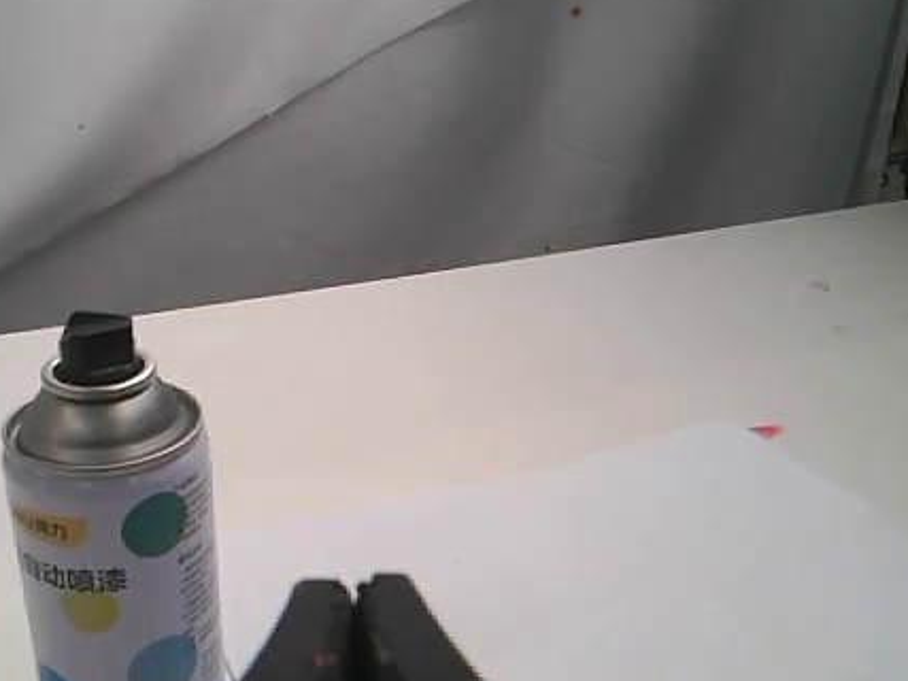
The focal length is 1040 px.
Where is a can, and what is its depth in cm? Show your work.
Position in the image: (107, 450)
Opposite edges: (21, 572), (213, 542)
Size in the image = sqrt((213 - 21)**2 + (572 - 542)**2) = 194 px
Real size ~ 5.5 cm
Depth = focal length * real size / size in the image = 1040 * 5.5 / 194 = 29.5 cm
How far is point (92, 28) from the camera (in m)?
0.818
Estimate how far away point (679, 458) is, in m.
0.532
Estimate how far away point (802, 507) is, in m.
0.494
